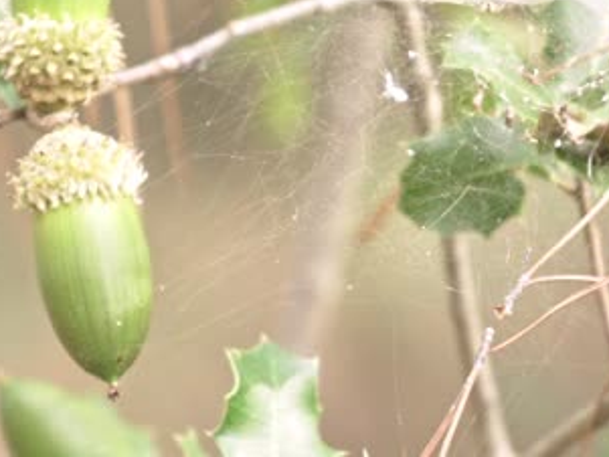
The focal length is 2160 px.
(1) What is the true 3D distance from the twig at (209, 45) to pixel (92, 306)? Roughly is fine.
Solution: 2 inches
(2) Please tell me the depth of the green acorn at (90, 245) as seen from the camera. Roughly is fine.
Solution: 10 inches
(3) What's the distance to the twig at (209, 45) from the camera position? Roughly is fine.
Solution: 11 inches
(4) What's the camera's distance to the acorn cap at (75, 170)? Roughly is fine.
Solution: 10 inches
